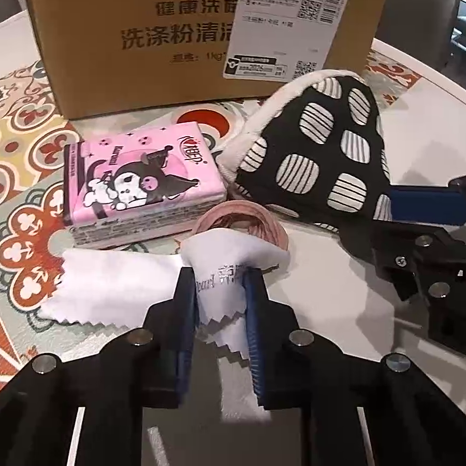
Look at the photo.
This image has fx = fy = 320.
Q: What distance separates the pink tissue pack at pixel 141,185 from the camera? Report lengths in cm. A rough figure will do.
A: About 13 centimeters
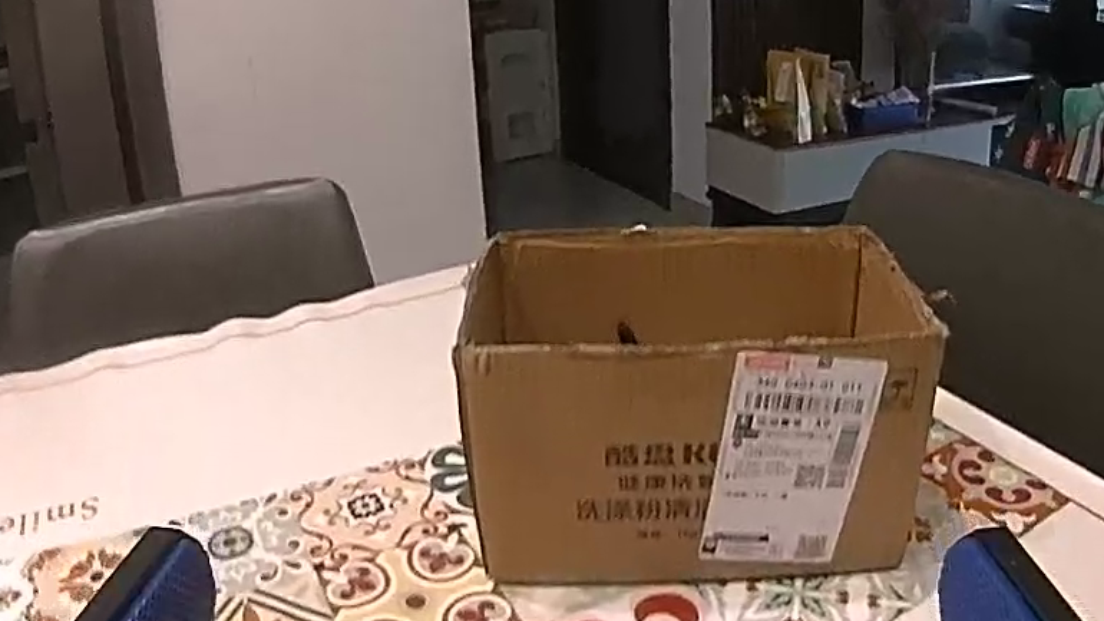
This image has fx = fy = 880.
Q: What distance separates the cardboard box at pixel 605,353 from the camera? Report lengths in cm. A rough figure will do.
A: About 40 centimeters
